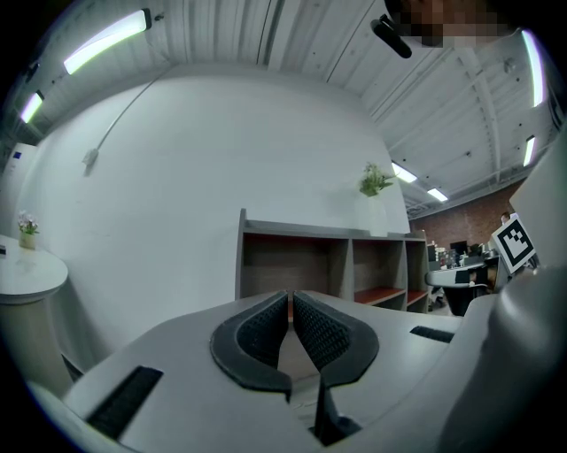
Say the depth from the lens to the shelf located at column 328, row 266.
Roughly 472 mm.
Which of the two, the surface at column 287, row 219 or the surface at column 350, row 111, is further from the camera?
The surface at column 350, row 111.
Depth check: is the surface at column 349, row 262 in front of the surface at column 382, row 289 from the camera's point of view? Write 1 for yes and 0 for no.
1
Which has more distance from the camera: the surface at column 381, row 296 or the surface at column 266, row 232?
The surface at column 381, row 296.
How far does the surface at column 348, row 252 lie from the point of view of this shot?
Roughly 373 mm.
